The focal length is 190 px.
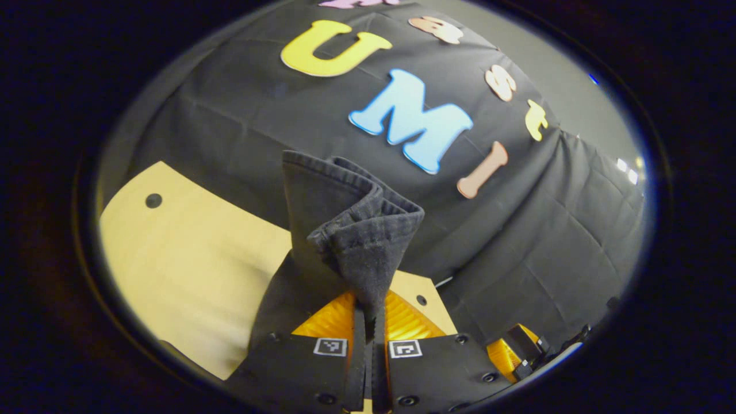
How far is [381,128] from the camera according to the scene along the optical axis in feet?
1.60

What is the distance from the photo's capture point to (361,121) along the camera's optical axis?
473mm

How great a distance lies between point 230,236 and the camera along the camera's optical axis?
32.9 cm

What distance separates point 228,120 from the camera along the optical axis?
41.8 cm

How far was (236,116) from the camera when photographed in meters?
0.42

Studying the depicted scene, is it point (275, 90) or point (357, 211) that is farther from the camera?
point (275, 90)

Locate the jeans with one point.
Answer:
(344, 229)

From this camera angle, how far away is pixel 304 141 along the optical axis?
0.48 metres

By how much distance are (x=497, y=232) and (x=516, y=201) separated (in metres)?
0.22

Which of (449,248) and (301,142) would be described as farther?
(449,248)

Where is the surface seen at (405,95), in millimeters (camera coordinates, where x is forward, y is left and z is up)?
(443, -112, 391)

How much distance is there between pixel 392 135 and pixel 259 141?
415 mm

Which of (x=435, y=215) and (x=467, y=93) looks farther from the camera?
(x=435, y=215)

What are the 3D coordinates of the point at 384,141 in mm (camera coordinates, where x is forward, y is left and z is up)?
(508, -47, 227)

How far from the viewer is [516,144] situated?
54.7 cm

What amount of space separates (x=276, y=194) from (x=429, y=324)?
0.59 meters

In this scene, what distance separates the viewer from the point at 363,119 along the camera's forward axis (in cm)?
47.1

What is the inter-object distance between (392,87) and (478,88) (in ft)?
1.08

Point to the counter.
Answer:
(189,271)
